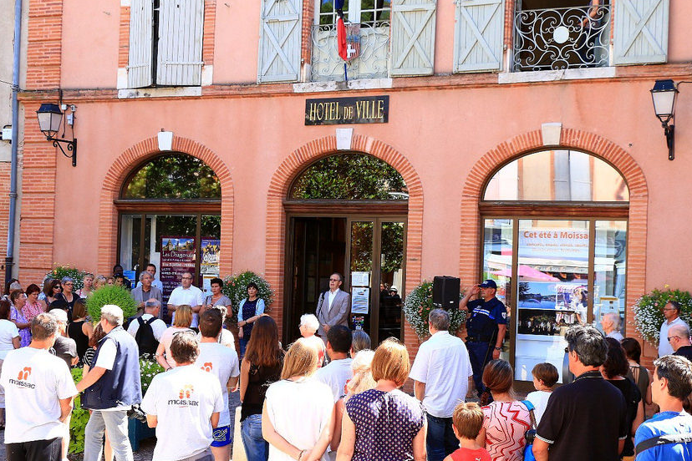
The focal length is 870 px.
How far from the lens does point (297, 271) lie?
14445 mm

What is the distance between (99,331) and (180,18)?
7950 mm

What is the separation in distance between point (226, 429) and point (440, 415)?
1942 mm

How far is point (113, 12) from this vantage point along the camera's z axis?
15251 millimetres

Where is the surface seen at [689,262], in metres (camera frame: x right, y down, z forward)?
(4.55, 0.43, 11.56)

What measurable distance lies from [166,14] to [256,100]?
7.59 feet

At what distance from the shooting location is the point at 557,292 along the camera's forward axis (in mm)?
12619

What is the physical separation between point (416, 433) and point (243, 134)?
10117 mm

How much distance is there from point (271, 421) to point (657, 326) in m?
7.59

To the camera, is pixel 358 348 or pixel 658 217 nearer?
pixel 358 348

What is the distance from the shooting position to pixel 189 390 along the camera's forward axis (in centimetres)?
559

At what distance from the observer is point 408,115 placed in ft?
43.5

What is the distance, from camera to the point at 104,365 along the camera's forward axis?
23.6 feet

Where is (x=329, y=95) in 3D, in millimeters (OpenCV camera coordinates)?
(-256, -2116, 13679)

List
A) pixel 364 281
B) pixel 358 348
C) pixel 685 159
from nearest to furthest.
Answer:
pixel 358 348
pixel 685 159
pixel 364 281

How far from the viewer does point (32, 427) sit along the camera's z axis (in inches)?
228

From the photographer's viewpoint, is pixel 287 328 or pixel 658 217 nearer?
pixel 658 217

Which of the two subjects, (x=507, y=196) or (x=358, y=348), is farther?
(x=507, y=196)

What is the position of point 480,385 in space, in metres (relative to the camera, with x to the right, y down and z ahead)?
(1.79, 2.06, 11.54)

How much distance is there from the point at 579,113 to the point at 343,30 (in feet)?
12.3

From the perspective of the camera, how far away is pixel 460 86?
42.4ft

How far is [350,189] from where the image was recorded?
13937 mm

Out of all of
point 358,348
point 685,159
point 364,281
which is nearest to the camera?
point 358,348
